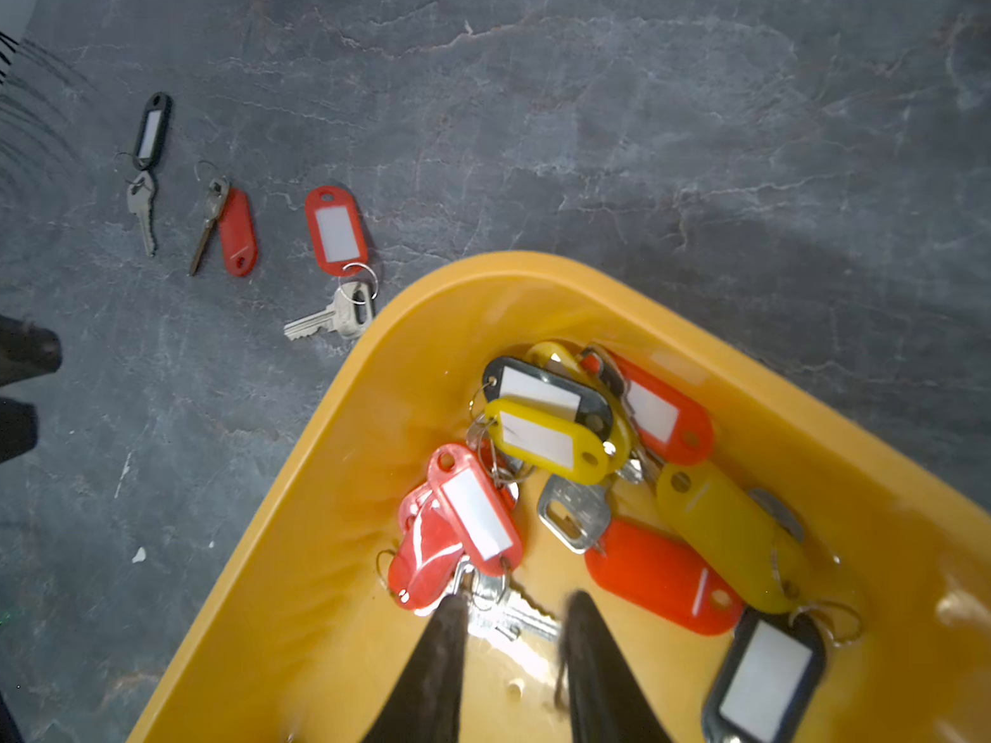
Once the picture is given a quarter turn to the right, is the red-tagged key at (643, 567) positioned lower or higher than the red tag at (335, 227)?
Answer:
lower
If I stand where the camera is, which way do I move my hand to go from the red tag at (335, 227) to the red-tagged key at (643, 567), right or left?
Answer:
right
